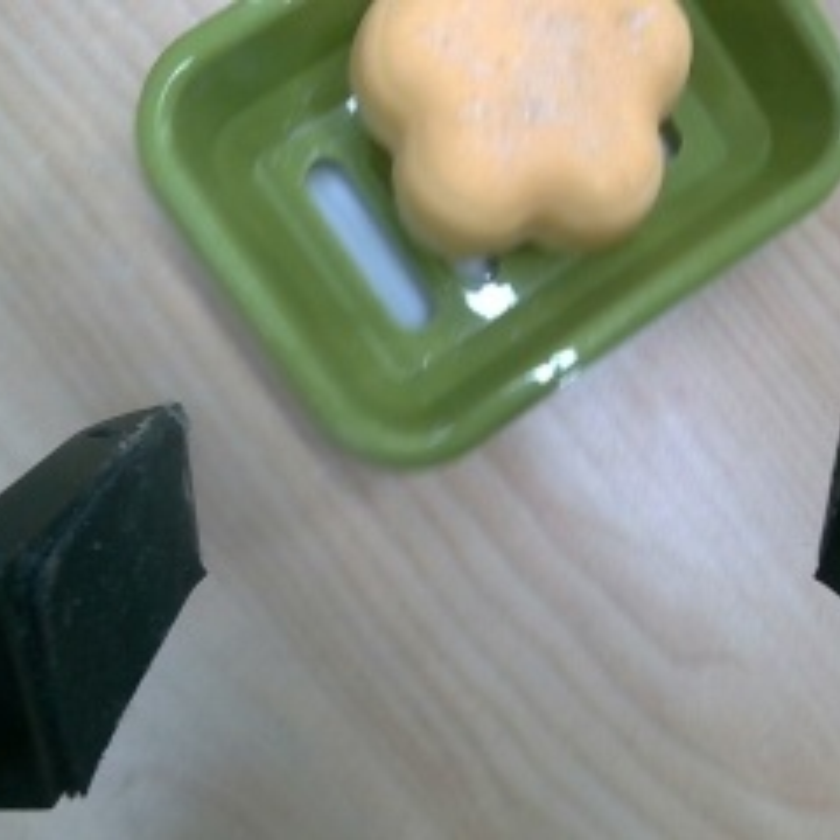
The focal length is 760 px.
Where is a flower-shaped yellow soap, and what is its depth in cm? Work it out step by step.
Position in the image: (516, 92)
Edge pixels: (369, 127), (656, 127)
Size in the image = 656 - 369 = 287 px
Actual size ≈ 5.3 cm
Depth = focal length × actual size / size in the image = 760 × 5.3 / 287 = 14.0 cm
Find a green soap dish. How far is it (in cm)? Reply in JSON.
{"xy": [411, 390], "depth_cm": 16.2}
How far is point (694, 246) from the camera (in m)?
0.145
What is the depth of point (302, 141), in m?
0.156
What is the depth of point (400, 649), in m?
0.180
